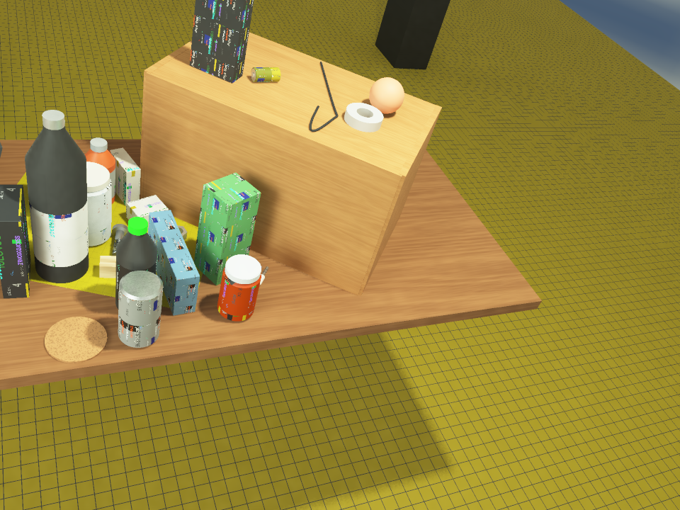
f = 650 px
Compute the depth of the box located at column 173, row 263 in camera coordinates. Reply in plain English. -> From where the picture was taken, the box located at column 173, row 263 is about 1098 mm away.
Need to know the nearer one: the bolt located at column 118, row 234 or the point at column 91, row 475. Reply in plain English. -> Between the bolt located at column 118, row 234 and the point at column 91, row 475, the lens is nearest to the bolt located at column 118, row 234.
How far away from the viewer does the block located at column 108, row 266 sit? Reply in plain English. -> In this image, the depth of the block located at column 108, row 266 is roughly 1141 mm.
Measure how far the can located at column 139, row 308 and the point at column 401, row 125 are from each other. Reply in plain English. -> Measured point to point, the can located at column 139, row 308 and the point at column 401, row 125 are 580 mm apart.
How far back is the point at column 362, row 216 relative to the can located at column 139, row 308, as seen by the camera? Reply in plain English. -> The extra depth of the point at column 362, row 216 over the can located at column 139, row 308 is 168 mm.
